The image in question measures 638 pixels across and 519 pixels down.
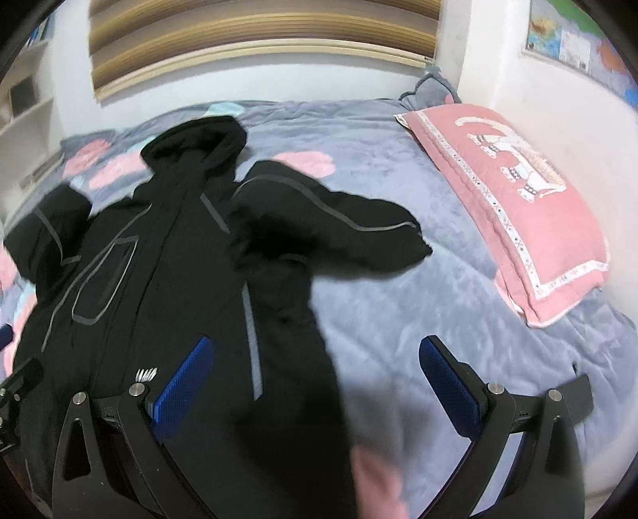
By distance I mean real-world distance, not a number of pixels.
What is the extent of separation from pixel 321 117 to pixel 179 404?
2.717ft

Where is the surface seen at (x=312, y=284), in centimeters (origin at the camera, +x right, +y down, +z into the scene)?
(-0.9, 2.4, 30.7)

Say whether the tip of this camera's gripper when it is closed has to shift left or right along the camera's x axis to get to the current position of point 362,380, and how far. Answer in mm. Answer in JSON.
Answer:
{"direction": "right", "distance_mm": 44}

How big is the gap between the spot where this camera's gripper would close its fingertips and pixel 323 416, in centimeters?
11.0

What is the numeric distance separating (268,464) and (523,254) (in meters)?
0.459

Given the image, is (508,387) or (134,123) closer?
(508,387)

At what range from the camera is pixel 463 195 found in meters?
0.454

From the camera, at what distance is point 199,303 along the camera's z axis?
0.270 metres

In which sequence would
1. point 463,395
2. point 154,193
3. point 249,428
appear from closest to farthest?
point 463,395, point 249,428, point 154,193

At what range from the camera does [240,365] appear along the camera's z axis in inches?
8.56

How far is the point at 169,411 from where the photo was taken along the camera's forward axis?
0.062 meters

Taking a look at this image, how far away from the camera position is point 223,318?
0.258 metres

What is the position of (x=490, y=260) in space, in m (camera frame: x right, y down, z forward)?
(0.297, -0.008, 0.349)

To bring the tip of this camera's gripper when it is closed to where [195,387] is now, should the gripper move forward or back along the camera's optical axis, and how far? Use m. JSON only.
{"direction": "back", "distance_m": 0.044}

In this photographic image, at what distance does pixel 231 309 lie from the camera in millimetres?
267

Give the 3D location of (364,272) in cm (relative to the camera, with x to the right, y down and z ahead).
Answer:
(6.0, 0.9, 32.1)

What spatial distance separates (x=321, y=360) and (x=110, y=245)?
0.419 meters

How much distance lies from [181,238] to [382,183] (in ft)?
1.319

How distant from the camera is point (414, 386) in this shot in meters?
0.229

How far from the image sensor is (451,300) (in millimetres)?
297

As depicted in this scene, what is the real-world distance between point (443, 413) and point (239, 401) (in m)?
0.212

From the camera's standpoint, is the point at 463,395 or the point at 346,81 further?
the point at 346,81

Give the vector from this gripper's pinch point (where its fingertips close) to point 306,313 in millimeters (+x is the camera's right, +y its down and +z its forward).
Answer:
(-15, 16, 131)

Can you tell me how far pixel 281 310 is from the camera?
0.793ft

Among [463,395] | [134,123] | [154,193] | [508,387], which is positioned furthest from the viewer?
[134,123]

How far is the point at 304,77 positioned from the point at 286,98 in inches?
4.37

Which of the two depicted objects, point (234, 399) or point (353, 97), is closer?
point (234, 399)
